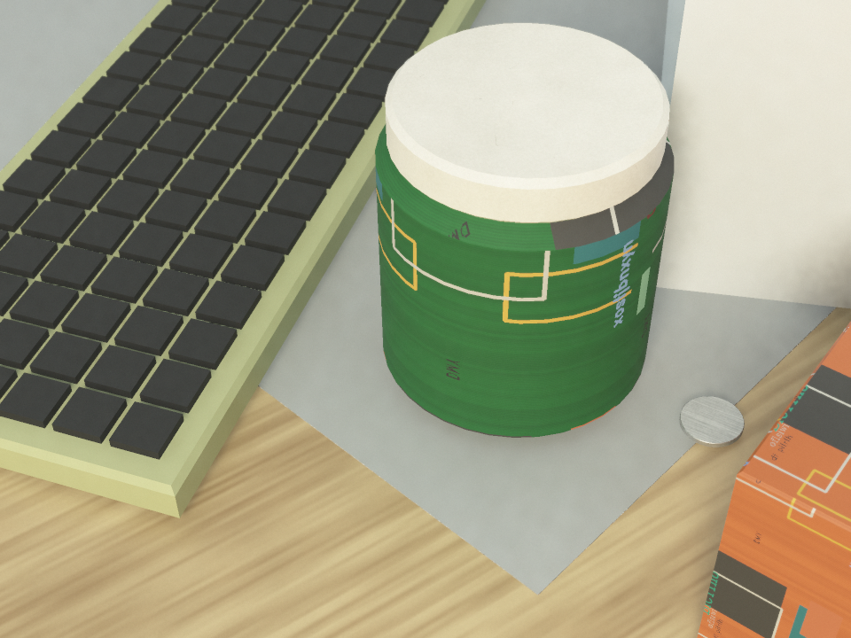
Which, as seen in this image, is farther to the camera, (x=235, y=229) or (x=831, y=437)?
(x=235, y=229)

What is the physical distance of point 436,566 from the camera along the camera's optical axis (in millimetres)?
375

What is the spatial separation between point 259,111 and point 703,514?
23.1 centimetres

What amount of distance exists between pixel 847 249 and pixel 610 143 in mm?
124

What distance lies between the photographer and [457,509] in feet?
1.275

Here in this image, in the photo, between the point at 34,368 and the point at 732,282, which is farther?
the point at 732,282

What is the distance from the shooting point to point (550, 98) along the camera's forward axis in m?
0.364

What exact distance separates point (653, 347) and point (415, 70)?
0.419ft

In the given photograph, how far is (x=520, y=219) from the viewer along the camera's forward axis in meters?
0.345

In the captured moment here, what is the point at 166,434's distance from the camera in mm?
388

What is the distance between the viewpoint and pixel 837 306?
44.9 centimetres

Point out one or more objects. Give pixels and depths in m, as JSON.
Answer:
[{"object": "jar", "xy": [521, 226], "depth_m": 0.349}]

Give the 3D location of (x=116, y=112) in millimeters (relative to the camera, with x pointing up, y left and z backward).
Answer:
(80, 119, -511)

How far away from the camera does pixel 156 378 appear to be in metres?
0.404

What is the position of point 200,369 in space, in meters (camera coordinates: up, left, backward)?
(-0.016, 0.069, -0.407)

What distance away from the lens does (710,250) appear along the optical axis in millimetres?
442

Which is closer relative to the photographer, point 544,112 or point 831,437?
point 831,437

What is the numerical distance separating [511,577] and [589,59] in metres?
0.149
